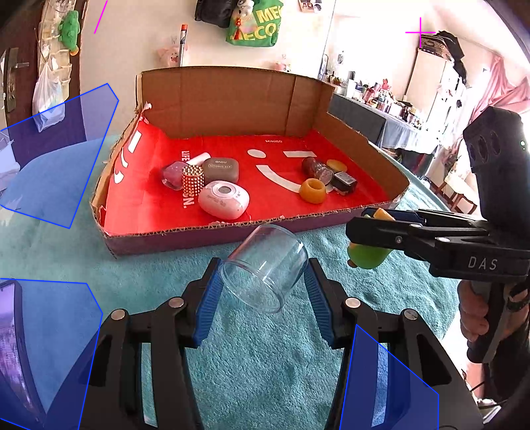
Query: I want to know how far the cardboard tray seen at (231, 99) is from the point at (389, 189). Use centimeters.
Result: Around 30.8 cm.
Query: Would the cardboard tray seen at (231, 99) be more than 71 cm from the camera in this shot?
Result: Nope.
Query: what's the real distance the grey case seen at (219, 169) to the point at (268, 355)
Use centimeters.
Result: approx 21.2 cm
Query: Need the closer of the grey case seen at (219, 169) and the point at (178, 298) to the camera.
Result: Should be the point at (178, 298).
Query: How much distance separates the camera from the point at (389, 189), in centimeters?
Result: Looks like 26.4 cm.
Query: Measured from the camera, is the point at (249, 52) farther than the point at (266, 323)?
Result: Yep.
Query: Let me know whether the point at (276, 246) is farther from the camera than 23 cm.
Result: Nope.
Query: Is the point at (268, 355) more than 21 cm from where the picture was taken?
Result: Nope.
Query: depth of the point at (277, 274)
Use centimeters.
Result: Estimated at 10.0 cm.
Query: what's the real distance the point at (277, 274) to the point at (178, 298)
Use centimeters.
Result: Close to 5.0 cm.
